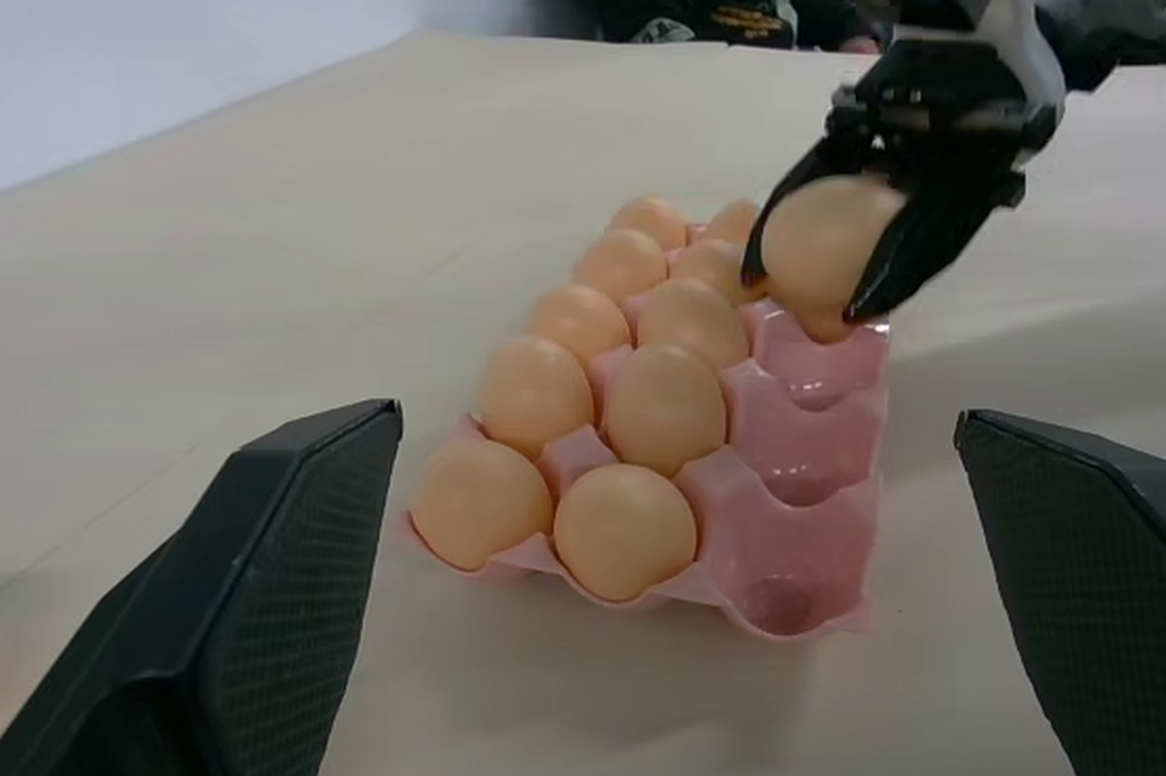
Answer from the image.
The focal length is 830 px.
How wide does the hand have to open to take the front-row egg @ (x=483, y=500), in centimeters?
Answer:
3.7 centimeters
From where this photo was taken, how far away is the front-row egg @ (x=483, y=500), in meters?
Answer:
0.230 meters
